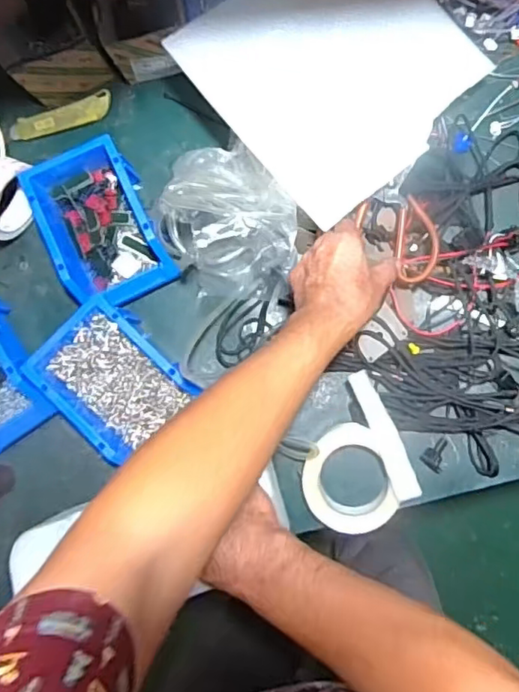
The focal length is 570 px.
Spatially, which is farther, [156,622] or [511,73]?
[511,73]

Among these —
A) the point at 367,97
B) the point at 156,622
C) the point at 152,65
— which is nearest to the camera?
the point at 156,622

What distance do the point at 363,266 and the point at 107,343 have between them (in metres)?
0.328

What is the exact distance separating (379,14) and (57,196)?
0.455m

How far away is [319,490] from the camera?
0.686 metres

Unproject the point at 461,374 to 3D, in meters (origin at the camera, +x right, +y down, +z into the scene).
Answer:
(0.251, 0.028, 0.683)

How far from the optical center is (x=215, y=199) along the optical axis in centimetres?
60.3

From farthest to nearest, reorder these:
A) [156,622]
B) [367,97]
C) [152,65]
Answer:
[152,65] → [367,97] → [156,622]

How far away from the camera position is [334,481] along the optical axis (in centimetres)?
72.6

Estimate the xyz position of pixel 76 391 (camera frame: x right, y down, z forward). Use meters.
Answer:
(-0.199, 0.039, 0.707)

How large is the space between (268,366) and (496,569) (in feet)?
3.930

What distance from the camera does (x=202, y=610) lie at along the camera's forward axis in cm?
96.7

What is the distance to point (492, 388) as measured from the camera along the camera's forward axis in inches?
26.66

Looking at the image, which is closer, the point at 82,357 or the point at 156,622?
the point at 156,622

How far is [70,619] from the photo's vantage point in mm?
308

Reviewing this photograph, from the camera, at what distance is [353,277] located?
52.5 centimetres

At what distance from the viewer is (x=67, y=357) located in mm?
701

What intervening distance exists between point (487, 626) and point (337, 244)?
120.1cm

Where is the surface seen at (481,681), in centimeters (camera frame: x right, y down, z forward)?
(14.2, 20.1, 38.4)

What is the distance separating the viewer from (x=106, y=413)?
70.7 centimetres

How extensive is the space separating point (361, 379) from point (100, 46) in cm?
51.2

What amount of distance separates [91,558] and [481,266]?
50.0 centimetres

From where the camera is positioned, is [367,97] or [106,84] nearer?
[367,97]
